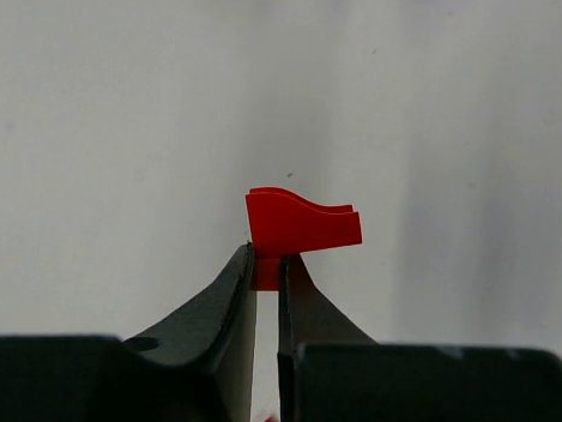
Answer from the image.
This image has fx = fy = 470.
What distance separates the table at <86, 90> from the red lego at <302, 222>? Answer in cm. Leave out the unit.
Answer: 39
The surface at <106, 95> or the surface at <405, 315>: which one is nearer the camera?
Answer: surface at <405, 315>
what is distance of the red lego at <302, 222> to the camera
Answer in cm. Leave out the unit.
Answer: 14
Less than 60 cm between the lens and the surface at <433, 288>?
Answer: yes
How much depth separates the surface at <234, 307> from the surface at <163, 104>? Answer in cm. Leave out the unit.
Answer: 33
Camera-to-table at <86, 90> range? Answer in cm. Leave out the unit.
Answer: 45
